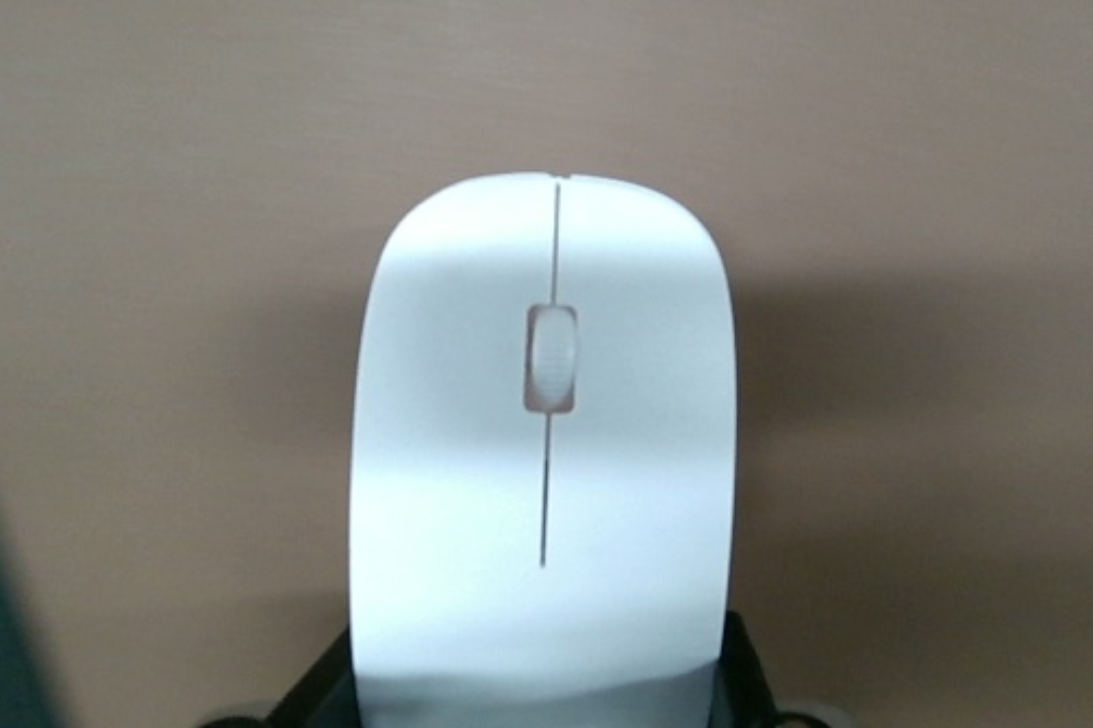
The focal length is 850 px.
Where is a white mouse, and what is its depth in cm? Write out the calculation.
Position in the image: (542, 435)
Edge pixels: (353, 493), (731, 510)
Apparent size = sqrt((731 - 353)^2 + (510 - 493)^2) = 378 px
Physical size: about 5.6 cm
Depth = focal length * physical size / apparent size = 850 * 5.6 / 378 = 12.6 cm
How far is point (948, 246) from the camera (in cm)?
16.7
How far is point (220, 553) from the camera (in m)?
0.179
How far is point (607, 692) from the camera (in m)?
0.129
